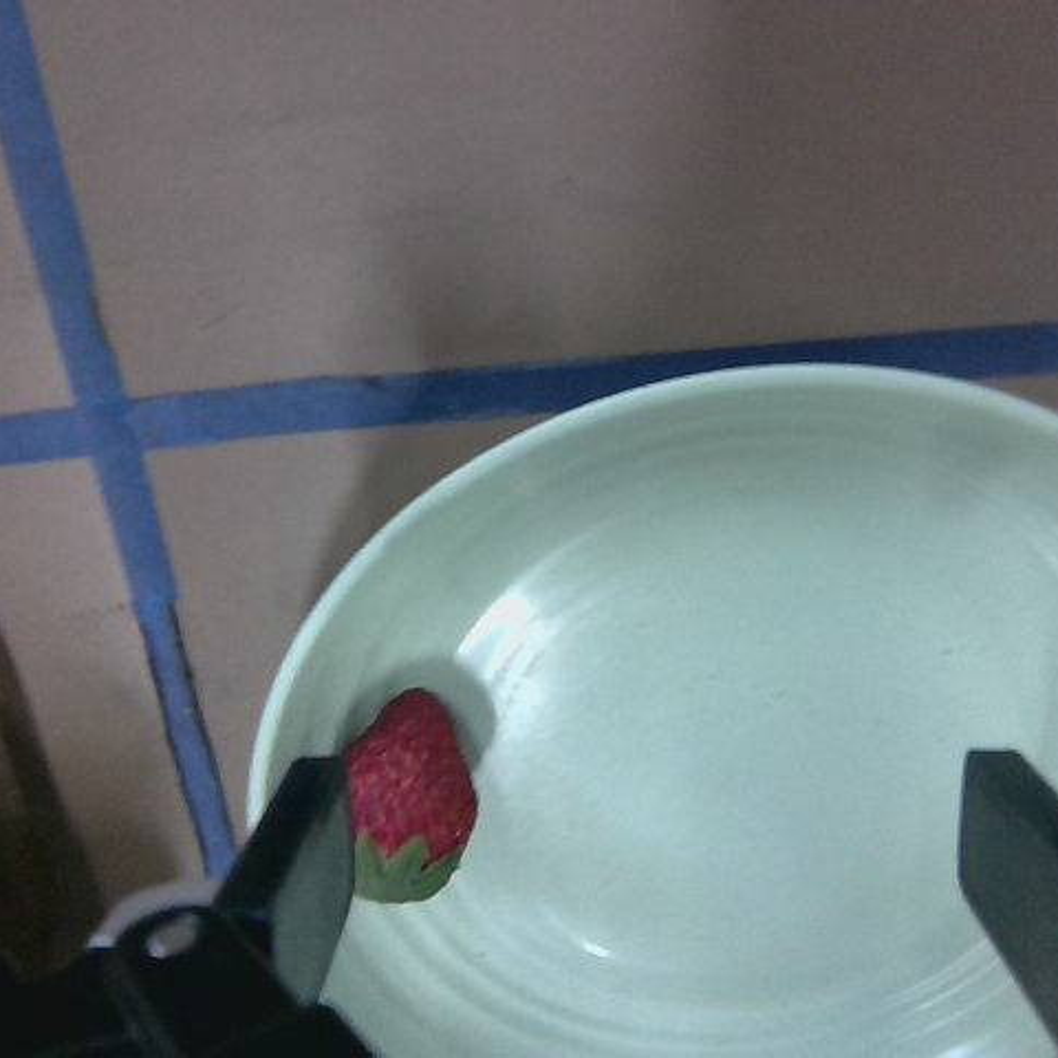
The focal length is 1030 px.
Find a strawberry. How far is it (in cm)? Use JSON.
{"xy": [413, 799], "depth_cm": 19.0}
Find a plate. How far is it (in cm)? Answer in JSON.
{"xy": [721, 616], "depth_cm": 20.0}
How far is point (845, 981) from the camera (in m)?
0.242
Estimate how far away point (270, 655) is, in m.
0.211
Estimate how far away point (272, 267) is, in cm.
17.8
